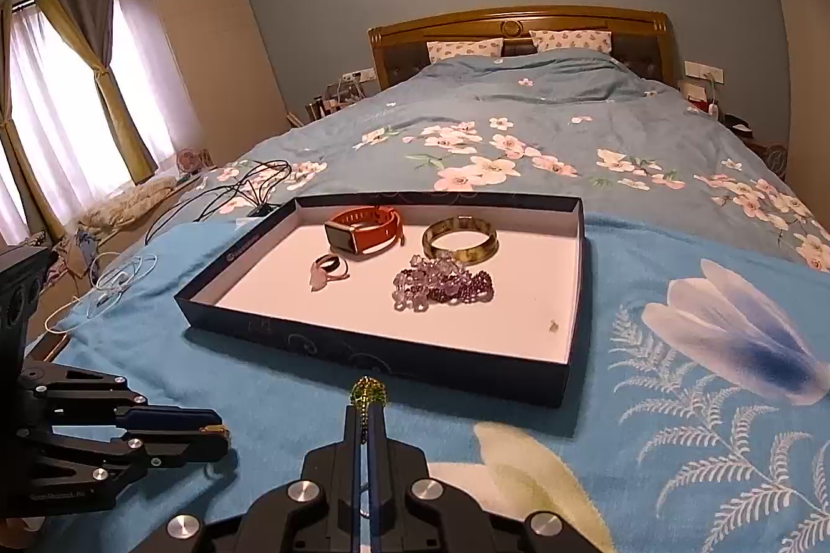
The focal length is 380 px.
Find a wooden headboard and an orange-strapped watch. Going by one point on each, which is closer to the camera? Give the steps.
Wooden headboard: at (404, 36), depth ≈ 183.0 cm
Orange-strapped watch: at (387, 227), depth ≈ 32.4 cm
Compare the depths: 32.4 < 183.0
Closer: orange-strapped watch
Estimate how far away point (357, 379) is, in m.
0.222
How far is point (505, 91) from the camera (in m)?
1.110
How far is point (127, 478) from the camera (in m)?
0.143
